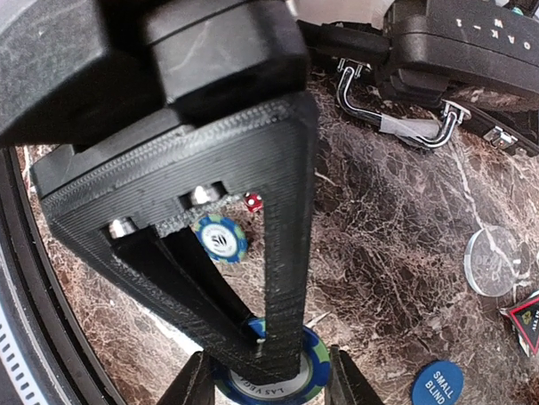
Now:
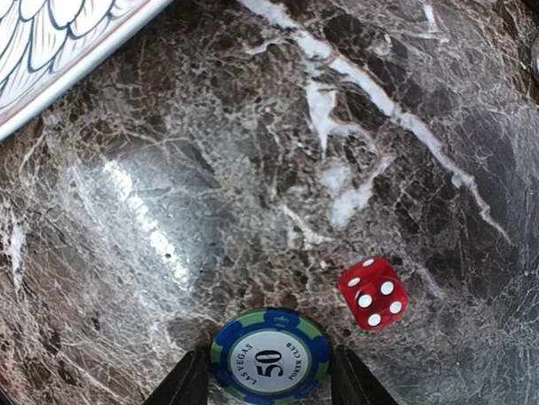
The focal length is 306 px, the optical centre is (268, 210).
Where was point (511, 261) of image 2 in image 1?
[338, 193]
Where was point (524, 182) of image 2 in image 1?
[339, 156]
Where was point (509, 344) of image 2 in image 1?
[355, 243]
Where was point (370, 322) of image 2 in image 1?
[249, 203]
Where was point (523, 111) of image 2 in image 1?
[336, 126]
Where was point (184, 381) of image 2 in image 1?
on the gripper
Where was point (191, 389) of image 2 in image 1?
on the gripper
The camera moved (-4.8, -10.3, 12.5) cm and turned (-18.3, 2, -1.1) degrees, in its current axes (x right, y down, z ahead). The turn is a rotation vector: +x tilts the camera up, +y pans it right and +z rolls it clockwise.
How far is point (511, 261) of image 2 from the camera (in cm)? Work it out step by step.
Match in image 1: (338, 193)
Lens distortion: too large to triangulate
Depth ~ 9.1 cm
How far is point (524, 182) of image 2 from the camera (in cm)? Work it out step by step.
Match in image 1: (339, 156)
Lens distortion: too large to triangulate
Depth ~ 8.8 cm
